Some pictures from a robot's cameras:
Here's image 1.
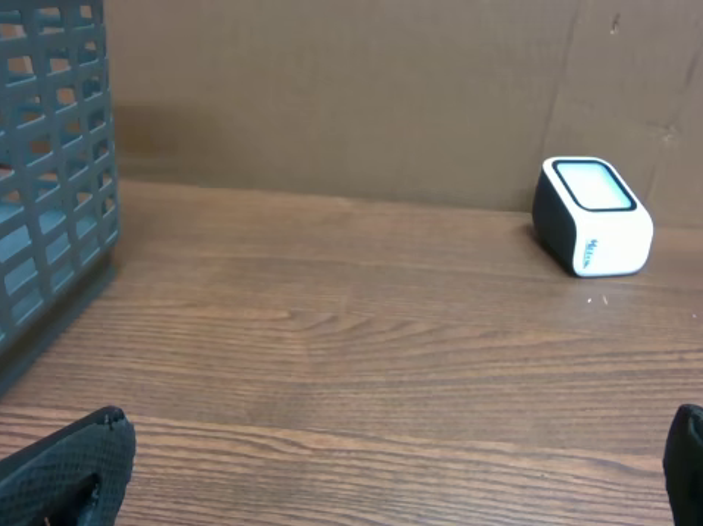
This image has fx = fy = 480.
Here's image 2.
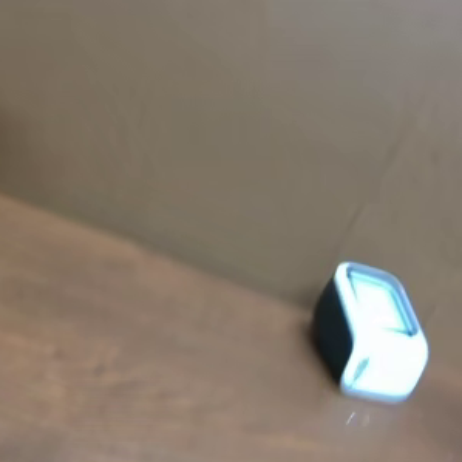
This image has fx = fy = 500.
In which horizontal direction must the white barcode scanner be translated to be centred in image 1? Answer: left
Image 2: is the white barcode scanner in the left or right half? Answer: right
